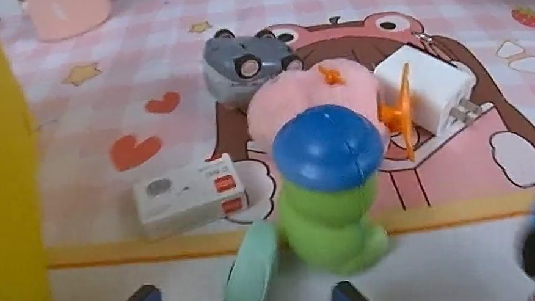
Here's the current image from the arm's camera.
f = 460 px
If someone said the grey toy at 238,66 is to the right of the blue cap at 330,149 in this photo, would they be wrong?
yes
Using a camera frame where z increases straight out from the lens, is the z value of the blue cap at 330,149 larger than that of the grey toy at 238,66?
no
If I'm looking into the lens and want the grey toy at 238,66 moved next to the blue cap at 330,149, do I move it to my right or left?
left
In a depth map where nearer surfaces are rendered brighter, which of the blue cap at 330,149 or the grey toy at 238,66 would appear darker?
the grey toy
